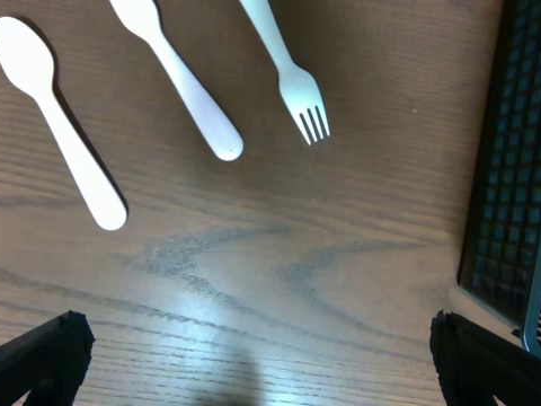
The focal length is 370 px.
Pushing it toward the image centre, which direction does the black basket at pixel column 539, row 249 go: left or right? left
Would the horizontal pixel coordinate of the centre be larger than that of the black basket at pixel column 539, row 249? no
